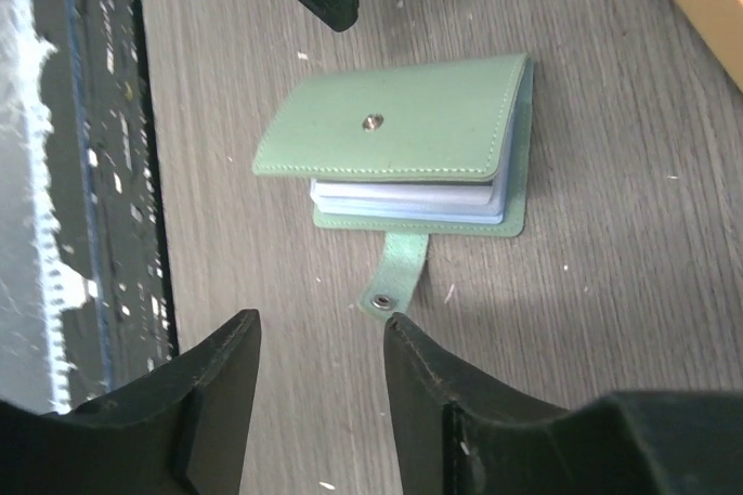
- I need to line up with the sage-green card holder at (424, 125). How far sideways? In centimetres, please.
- right: 4.0 centimetres
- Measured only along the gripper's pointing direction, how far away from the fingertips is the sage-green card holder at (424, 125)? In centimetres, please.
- 7.5 centimetres
